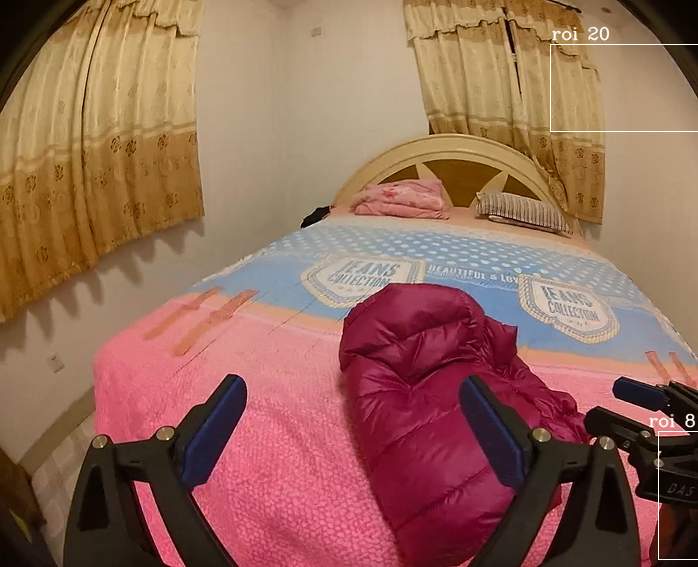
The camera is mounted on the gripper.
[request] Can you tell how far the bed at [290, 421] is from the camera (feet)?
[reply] Looks like 1.0ft.
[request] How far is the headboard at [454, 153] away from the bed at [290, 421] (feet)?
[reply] They're about 6.2ft apart.
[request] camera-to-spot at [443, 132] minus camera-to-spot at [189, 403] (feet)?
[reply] 4.0ft.
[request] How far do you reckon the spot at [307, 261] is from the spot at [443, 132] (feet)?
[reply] I get 4.9ft.
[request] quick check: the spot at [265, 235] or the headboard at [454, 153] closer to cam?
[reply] Pretty sure it's the headboard at [454, 153].
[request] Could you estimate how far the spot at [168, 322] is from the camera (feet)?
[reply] 1.7ft.
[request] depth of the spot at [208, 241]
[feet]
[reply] 5.0ft or so.
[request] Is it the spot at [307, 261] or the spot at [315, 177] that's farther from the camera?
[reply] The spot at [315, 177] is more distant.
